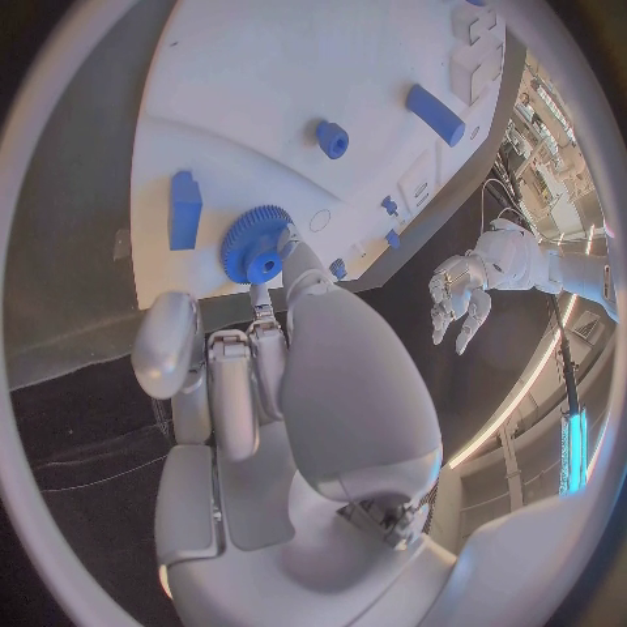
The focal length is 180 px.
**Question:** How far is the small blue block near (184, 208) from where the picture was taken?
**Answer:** 0.054 meters

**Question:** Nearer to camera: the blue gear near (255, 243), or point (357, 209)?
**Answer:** the blue gear near (255, 243)

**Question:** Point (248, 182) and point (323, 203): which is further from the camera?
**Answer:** point (323, 203)

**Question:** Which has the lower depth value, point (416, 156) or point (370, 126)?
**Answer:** point (370, 126)

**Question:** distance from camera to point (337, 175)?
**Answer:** 0.108 meters

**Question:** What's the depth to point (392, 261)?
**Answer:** 0.481 meters

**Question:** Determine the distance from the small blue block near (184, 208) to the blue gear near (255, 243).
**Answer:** 0.059 meters

